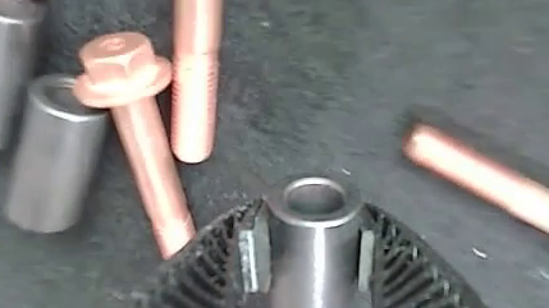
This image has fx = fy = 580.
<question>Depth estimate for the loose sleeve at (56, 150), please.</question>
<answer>About 5.4 inches from the camera.</answer>
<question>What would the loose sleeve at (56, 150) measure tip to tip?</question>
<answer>About 1.6 inches.</answer>
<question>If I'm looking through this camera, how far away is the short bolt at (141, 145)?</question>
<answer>Around 5.6 inches.</answer>
